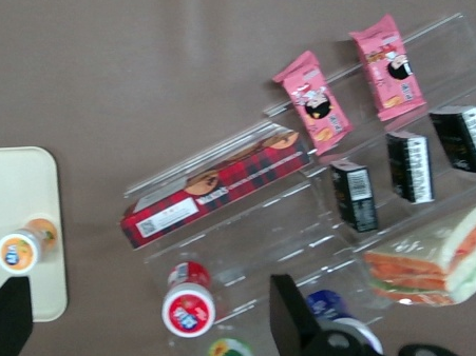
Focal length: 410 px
Counting only the direction the gripper points, the sandwich seen at (441, 262) is ahead of the jaw tips by 17.6cm.
Relative to my fingers, the sandwich seen at (441, 262) is on my right.
